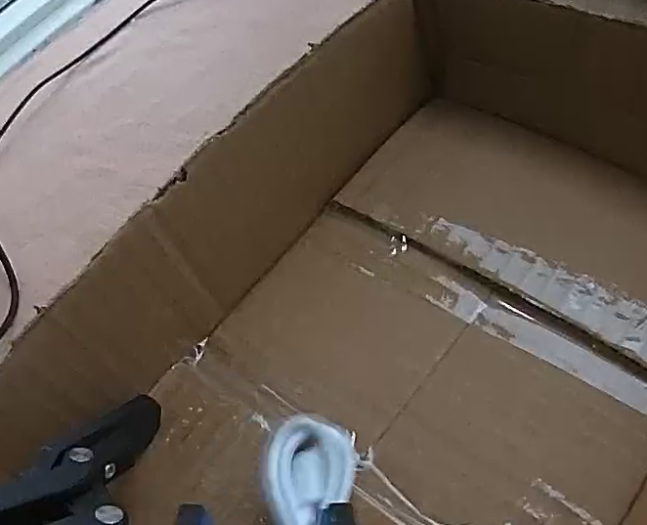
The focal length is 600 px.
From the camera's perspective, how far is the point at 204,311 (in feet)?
0.713

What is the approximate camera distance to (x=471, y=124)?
0.833 ft

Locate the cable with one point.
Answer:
(310, 470)

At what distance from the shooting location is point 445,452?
174 mm

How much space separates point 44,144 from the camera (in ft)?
1.122

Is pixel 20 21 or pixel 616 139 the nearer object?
pixel 616 139

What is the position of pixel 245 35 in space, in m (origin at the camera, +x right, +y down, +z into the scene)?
(-0.044, -0.141, 0.351)

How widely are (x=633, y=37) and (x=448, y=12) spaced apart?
3.10 inches

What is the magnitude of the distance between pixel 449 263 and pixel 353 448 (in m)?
0.079

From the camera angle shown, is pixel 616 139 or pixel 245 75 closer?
pixel 616 139

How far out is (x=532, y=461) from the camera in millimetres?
165

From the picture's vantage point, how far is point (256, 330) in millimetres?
218

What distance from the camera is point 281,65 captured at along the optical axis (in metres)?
0.321

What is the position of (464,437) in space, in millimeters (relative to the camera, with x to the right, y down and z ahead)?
(44, 52, 176)

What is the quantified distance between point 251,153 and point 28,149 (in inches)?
8.36

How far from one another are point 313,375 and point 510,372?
66 millimetres

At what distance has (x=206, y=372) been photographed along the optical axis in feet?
0.693

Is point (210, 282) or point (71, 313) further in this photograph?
point (210, 282)
